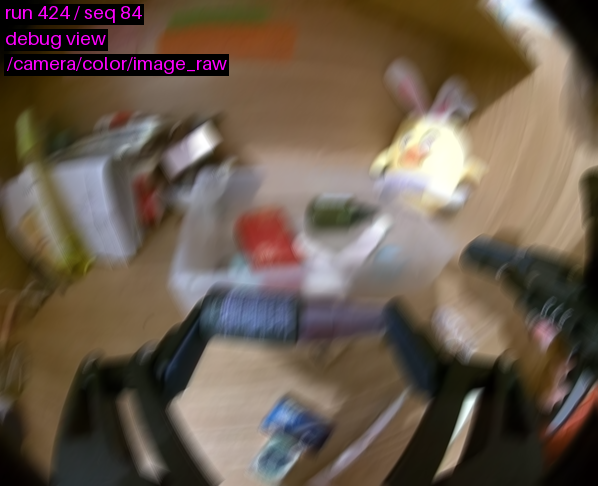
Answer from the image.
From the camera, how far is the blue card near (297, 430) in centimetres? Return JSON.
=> {"estimate_cm": 12.4}
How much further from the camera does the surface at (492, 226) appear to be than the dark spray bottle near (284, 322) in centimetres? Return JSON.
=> {"estimate_cm": 20.9}
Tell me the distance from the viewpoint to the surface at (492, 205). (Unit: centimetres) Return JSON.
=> {"estimate_cm": 29.6}
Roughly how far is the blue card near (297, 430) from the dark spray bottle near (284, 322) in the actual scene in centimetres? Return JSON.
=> {"estimate_cm": 10.6}
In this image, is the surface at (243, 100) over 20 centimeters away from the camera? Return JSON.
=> {"estimate": true}
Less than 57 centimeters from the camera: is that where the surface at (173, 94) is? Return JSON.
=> {"estimate": true}
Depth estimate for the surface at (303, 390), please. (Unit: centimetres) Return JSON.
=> {"estimate_cm": 15.6}
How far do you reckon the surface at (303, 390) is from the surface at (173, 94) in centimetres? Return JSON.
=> {"estimate_cm": 39.8}
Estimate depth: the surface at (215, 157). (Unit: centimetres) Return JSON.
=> {"estimate_cm": 31.5}
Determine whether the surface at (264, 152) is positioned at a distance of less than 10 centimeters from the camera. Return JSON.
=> {"estimate": false}
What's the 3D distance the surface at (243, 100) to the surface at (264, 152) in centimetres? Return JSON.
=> {"estimate_cm": 9.7}
